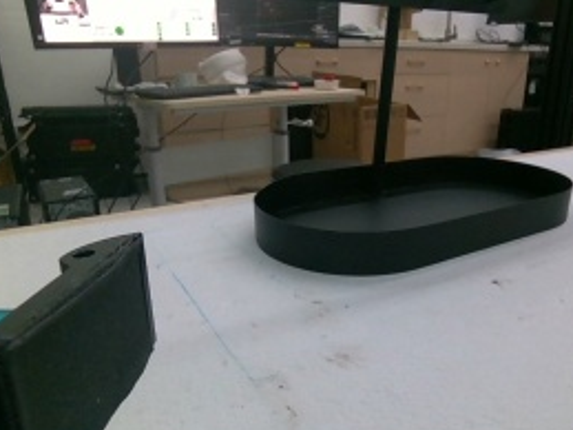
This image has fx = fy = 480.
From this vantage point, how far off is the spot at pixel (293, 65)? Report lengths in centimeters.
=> About 235.5 centimeters from the camera.
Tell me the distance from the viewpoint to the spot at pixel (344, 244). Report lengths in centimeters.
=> The depth is 30.6 centimeters.
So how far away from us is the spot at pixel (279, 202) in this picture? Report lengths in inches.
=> About 16.7 inches from the camera.
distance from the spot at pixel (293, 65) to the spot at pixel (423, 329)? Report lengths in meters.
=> approx 2.248 meters
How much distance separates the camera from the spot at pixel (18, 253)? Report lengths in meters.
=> The camera is 0.360 meters from the spot at pixel (18, 253).
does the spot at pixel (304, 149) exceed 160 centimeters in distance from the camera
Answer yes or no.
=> Yes.
